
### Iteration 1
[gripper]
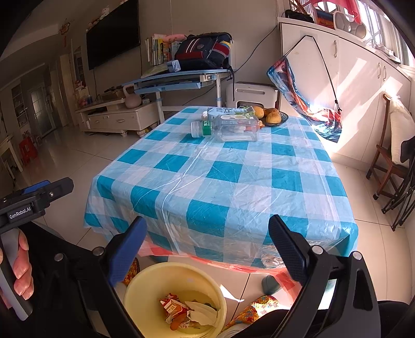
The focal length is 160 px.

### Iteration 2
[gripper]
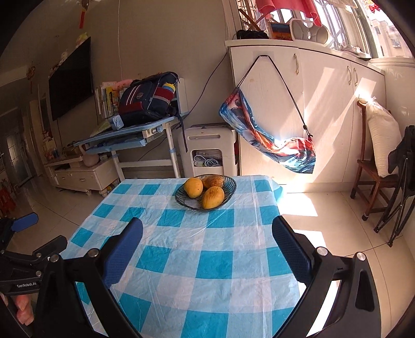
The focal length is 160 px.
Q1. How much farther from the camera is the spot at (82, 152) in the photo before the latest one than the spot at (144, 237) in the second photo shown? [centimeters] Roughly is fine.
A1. 112cm

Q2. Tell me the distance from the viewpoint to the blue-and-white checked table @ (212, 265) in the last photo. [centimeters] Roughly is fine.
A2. 23cm

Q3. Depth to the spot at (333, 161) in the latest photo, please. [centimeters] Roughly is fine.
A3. 83cm

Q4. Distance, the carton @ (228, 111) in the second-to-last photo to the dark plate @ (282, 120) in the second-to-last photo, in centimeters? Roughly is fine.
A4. 18cm

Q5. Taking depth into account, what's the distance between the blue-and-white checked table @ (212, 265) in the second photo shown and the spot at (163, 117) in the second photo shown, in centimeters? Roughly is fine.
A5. 79cm

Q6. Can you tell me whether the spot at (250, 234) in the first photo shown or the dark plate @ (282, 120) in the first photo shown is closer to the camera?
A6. The spot at (250, 234) in the first photo shown

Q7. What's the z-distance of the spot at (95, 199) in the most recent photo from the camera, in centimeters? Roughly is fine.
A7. 127cm

